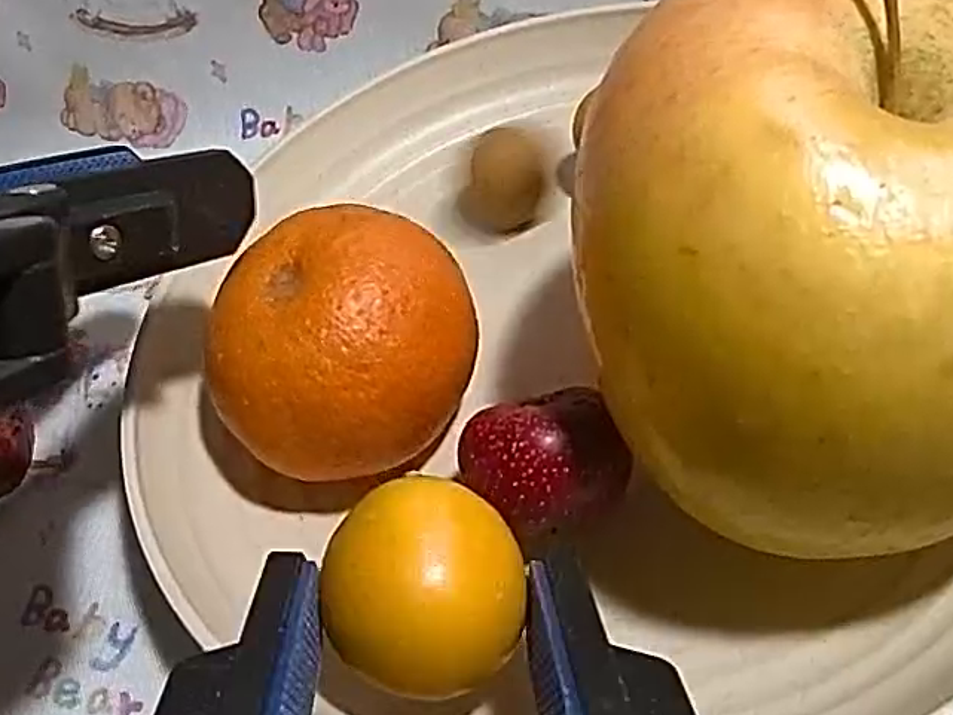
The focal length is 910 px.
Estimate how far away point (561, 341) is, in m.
0.184
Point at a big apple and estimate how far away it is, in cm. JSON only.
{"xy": [855, 250], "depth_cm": 9.2}
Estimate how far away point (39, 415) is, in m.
0.218
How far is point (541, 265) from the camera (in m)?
0.201
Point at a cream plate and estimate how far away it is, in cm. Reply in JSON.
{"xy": [870, 666], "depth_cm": 12.0}
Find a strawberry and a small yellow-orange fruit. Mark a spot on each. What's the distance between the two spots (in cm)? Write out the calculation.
Strawberry: at (543, 466), depth ≈ 13.8 cm
Small yellow-orange fruit: at (424, 584), depth ≈ 11.3 cm
Gap across the image ≈ 2.2 cm
Depth gap = 13.8 - 11.3 = 2.5 cm
Total distance = √(gap across the image² + depth gap²) = √(2.2² + 2.5²) = 3.3 cm
